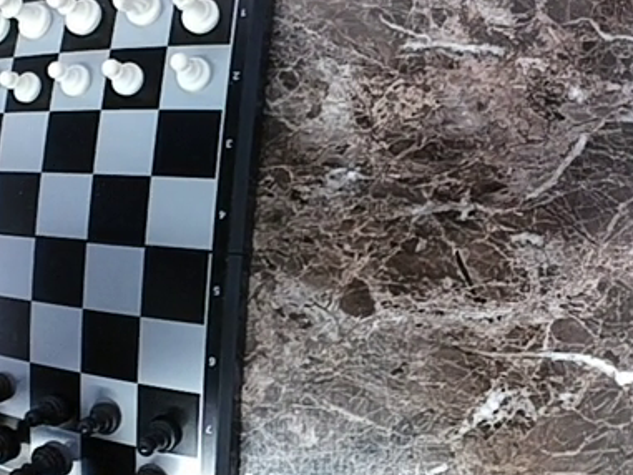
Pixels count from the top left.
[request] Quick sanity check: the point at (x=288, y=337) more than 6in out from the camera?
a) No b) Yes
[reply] b)
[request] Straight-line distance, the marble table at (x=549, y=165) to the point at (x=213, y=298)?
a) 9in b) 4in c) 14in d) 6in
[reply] d)
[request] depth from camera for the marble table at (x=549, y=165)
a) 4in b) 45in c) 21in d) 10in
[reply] d)
